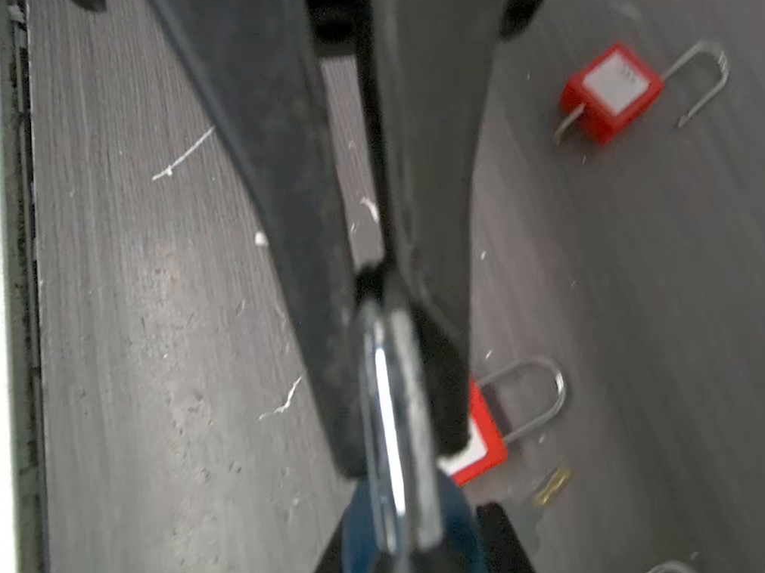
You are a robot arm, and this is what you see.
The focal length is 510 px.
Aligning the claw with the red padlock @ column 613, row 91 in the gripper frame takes 110mm right and 25mm up.
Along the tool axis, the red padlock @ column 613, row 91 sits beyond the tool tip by 233mm.
